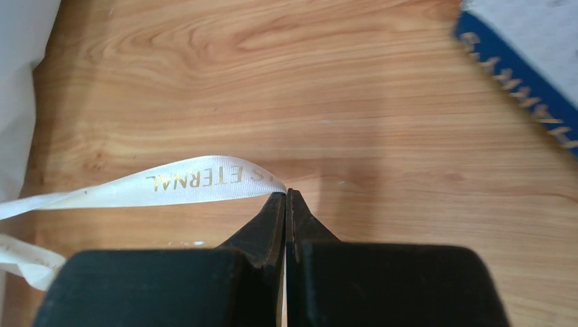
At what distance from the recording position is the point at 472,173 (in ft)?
0.524

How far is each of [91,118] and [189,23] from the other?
125mm

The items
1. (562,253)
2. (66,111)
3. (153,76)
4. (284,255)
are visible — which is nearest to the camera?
(284,255)

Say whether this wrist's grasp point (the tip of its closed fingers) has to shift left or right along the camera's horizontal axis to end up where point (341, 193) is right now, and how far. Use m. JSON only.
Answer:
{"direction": "right", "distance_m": 0.040}

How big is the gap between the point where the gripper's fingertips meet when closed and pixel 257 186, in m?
0.010

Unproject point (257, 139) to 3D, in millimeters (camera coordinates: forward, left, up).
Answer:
(205, 20, 15)

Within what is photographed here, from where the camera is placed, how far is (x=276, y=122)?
0.659ft

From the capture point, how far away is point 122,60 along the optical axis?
252mm

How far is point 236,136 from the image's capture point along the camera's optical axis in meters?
0.210

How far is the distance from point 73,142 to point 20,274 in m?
0.138

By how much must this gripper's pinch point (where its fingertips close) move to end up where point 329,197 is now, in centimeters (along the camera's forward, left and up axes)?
(3.6, -3.4, -0.5)

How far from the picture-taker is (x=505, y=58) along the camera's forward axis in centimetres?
13.6

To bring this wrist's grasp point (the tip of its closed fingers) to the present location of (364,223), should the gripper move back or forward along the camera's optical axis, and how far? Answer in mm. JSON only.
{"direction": "forward", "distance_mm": 29}

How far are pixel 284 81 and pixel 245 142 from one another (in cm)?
5.1

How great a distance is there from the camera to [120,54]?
0.252 m

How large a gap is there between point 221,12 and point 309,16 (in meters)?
0.070

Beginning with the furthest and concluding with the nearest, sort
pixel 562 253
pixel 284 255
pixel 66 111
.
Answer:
pixel 66 111 → pixel 562 253 → pixel 284 255

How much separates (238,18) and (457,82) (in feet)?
0.504

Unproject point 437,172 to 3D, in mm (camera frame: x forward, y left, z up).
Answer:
(166, -86, -6)

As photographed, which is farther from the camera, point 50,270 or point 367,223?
point 50,270

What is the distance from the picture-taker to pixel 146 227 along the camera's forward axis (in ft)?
0.767

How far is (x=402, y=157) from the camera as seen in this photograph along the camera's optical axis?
0.566 feet

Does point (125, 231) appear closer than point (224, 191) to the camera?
No

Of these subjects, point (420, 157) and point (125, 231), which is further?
point (125, 231)

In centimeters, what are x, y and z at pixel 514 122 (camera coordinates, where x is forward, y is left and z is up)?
(15.4, -12.2, 2.1)

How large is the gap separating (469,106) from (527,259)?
0.085m

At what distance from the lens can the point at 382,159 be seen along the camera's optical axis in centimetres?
17.6
